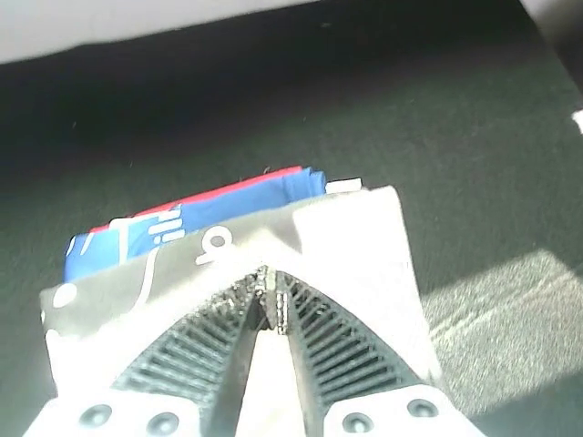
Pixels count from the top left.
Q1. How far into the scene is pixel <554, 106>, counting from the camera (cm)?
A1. 36.9

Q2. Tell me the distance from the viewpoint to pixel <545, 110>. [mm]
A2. 368

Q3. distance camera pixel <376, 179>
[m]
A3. 0.335

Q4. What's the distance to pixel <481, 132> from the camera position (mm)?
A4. 356

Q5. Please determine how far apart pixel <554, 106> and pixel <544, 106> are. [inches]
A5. 0.4

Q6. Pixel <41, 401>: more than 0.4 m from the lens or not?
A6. No

